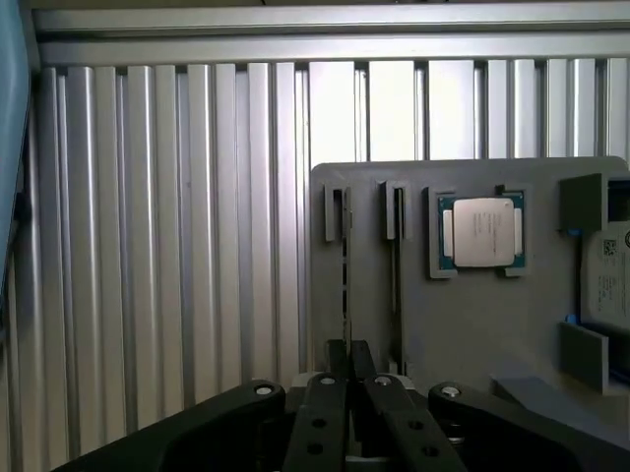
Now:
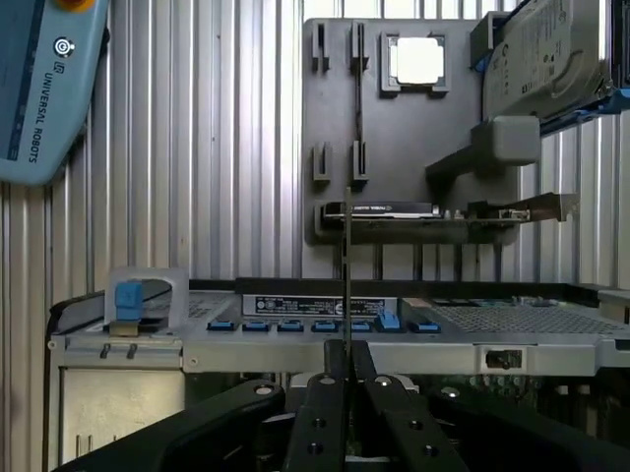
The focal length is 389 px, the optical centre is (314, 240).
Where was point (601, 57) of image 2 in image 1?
out of view
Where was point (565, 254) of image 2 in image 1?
out of view
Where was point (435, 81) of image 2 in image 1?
[510, 262]
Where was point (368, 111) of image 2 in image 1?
[409, 301]
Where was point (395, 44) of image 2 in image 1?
[449, 209]
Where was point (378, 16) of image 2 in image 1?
[421, 152]
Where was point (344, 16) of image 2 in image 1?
[370, 159]
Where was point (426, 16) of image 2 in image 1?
[492, 150]
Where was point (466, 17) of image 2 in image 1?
[550, 150]
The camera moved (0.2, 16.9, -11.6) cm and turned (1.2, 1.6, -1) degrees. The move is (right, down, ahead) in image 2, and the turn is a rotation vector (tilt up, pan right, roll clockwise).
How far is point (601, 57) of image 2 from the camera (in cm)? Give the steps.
In image 1: out of view, so can't triangulate
Estimated depth ≈ 22.7 cm
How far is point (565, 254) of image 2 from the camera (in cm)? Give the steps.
In image 1: out of view, so can't triangulate
Estimated depth ≈ 38.4 cm
